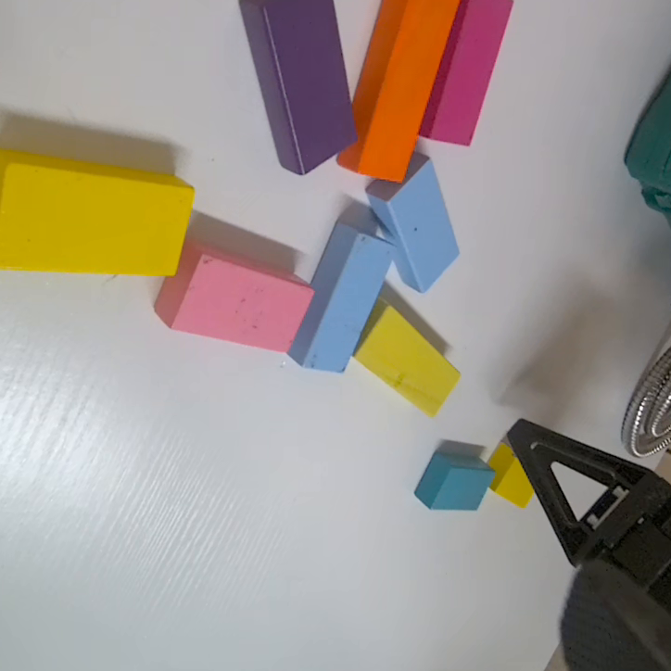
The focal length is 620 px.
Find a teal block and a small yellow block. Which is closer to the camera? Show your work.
Teal block: pixel (457, 475), depth ≈ 38.0 cm
Small yellow block: pixel (74, 217), depth ≈ 18.2 cm
Compare the depths: 18.2 < 38.0
Closer: small yellow block
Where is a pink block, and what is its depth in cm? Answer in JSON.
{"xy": [463, 78], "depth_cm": 26.0}
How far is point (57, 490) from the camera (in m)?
0.229
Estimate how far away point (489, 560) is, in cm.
49.4
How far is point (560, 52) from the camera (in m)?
0.316
